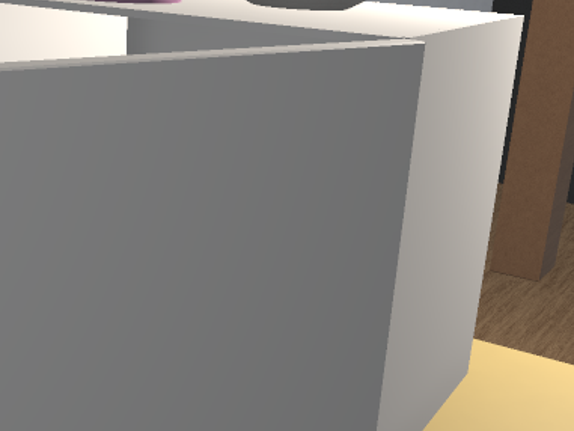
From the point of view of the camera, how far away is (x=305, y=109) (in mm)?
477

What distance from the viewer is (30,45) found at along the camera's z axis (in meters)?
0.826

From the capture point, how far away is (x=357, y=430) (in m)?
0.588

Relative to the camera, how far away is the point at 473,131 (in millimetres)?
721

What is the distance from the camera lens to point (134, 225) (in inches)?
16.15
